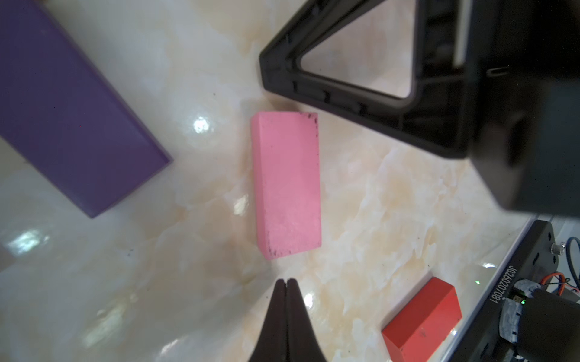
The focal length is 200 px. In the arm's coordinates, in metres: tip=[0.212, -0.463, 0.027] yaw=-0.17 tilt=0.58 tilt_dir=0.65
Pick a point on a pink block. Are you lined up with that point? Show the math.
Pink block: pixel (286, 185)
Where the gripper would land: (277, 277)
Error right in the image ≈ -0.001 m
Error up in the image ≈ 0.047 m
Image right, in the arm's axes = (cos(yaw), sin(yaw)) = (cos(-0.17), sin(-0.17)) = (0.986, -0.169)
Image up, in the arm's axes = (-sin(yaw), cos(yaw)) = (0.169, 0.986)
Move = error right × image right + error up × image up = -0.001 × (0.986, -0.169) + 0.047 × (0.169, 0.986) = (0.007, 0.047) m
Target = tip + move = (0.212, -0.463) + (0.007, 0.047) = (0.219, -0.416) m
Distance to move = √(0.007² + 0.047²) = 0.048 m
Lined up (within 0.02 m)? 0.048 ≥ 0.02, so no
